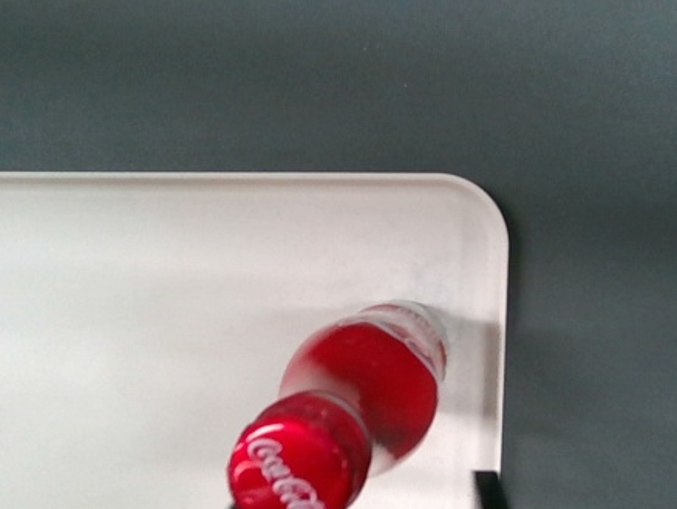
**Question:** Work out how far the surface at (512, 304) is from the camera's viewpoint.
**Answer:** About 0.292 m.

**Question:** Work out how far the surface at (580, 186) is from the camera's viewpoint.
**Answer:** About 0.284 m.

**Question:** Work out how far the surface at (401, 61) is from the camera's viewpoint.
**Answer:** About 0.301 m.

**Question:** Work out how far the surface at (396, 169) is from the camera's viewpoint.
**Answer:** About 0.302 m.

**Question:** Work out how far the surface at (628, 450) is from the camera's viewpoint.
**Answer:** About 0.281 m.

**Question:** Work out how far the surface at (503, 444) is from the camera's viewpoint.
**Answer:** About 0.294 m.

